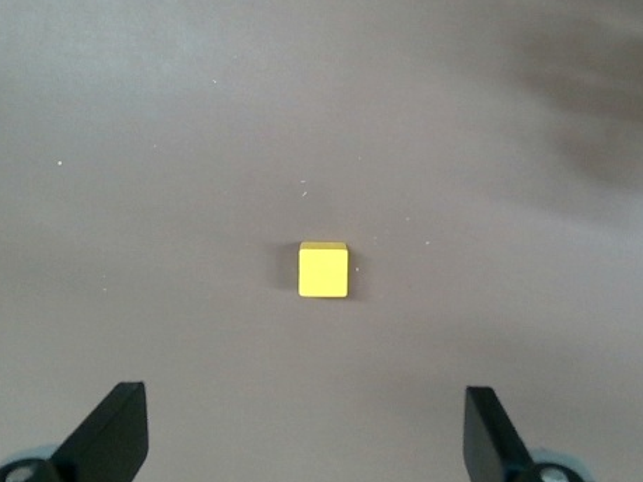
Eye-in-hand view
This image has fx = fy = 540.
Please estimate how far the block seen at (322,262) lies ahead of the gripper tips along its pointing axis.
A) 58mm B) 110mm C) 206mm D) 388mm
D) 388mm
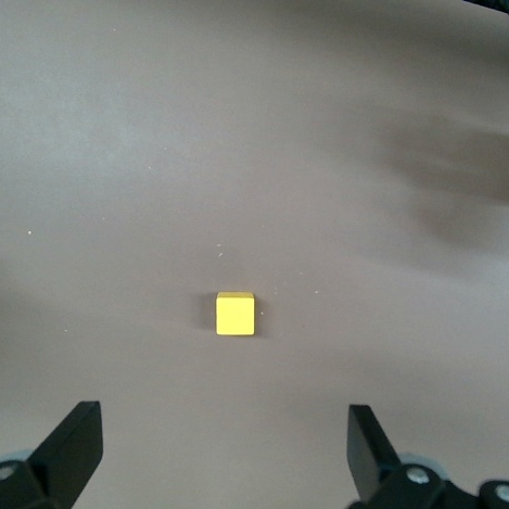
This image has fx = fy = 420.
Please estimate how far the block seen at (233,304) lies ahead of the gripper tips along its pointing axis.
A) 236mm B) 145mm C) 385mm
C) 385mm
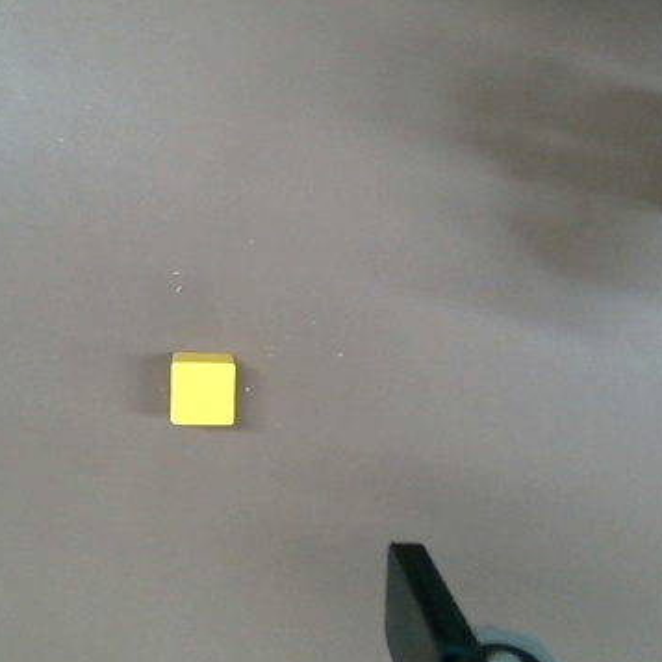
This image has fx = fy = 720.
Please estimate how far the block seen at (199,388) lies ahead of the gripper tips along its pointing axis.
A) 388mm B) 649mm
A) 388mm
